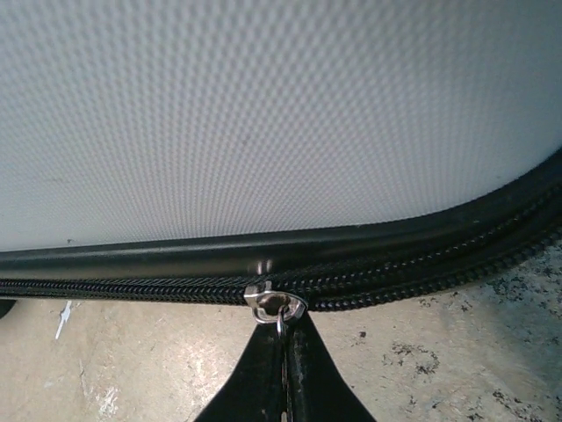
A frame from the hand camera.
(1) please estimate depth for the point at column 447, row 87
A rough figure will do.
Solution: 0.06 meters.
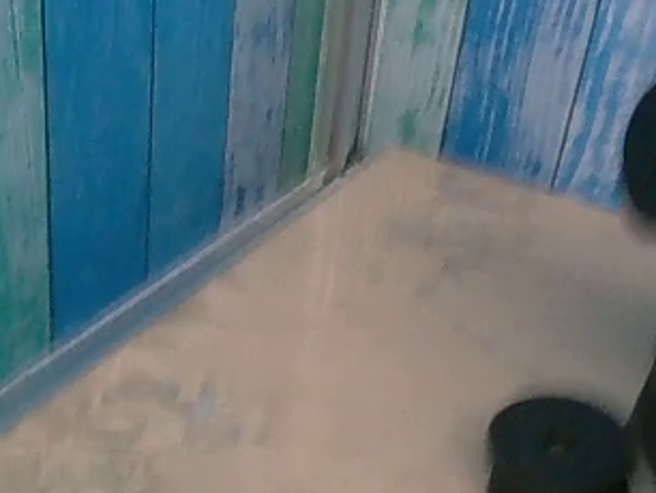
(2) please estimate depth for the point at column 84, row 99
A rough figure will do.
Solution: 0.44 meters.
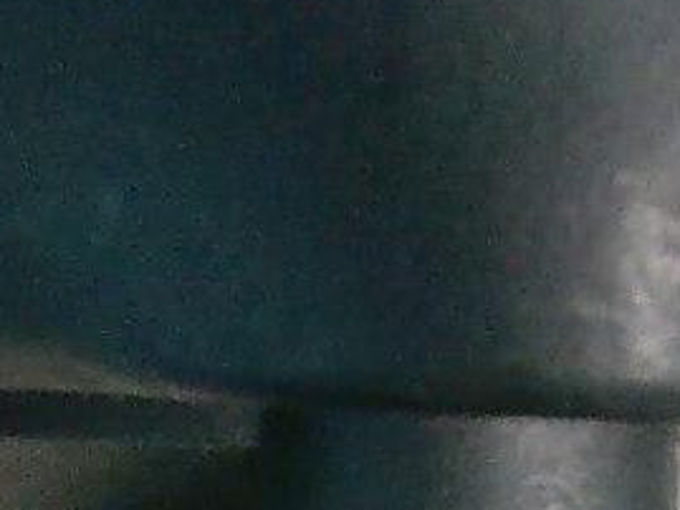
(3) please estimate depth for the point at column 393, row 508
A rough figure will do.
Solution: 0.06 meters.
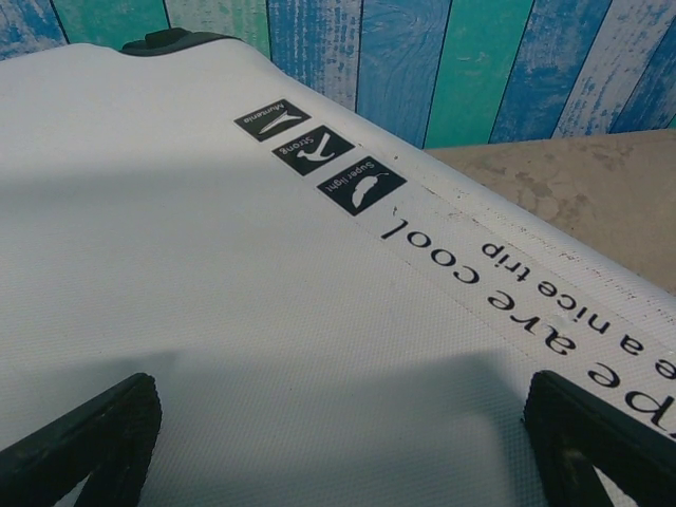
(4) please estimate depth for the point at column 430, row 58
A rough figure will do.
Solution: 0.46 meters.
